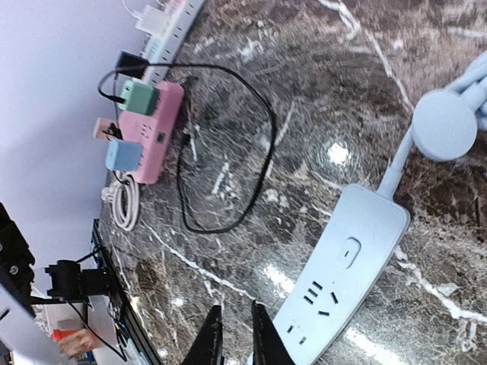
the white power strip at column 367, row 224 in-plane end effector correction: Right: 74 mm, then up: 8 mm
measured fingertip distance to the socket strip at column 160, row 51: 398 mm
the white power strip at column 367, row 224 forward offset from fingertips along the gripper's pointing direction: 48 mm
